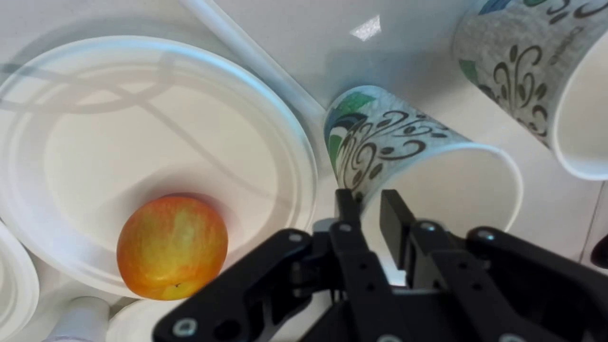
is the point at x=110, y=43 closer than 41 cm to the camera
Answer:
Yes
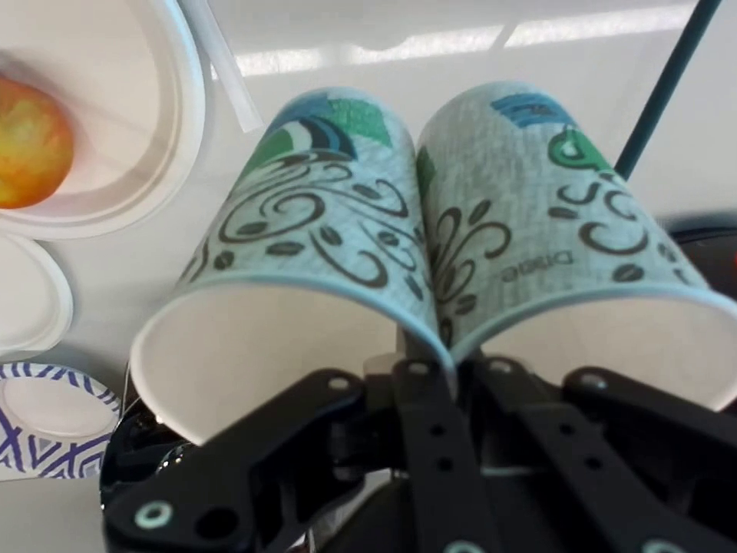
is the point at x=638, y=129 closer than 50 cm to the camera
Answer:
Yes
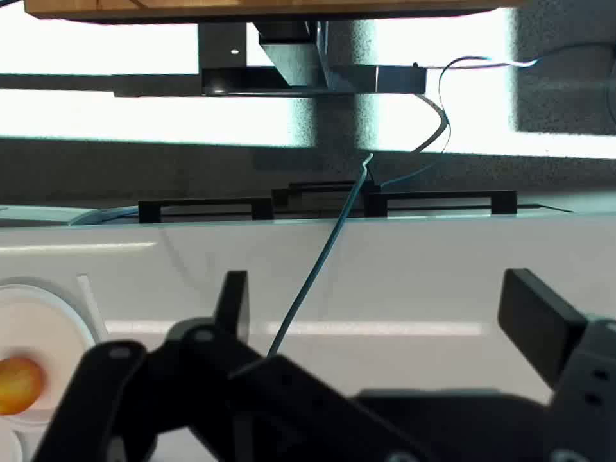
is the point at x=186, y=296 closer than 33 cm to the camera
Answer:
No
